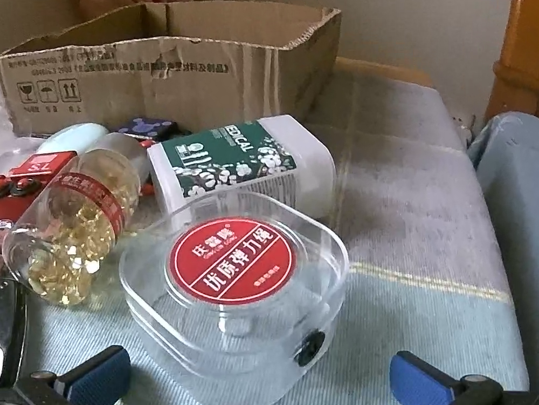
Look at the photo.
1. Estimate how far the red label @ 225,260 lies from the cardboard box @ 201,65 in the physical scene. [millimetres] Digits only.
146
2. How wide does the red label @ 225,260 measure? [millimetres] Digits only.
44
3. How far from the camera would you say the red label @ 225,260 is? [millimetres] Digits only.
140
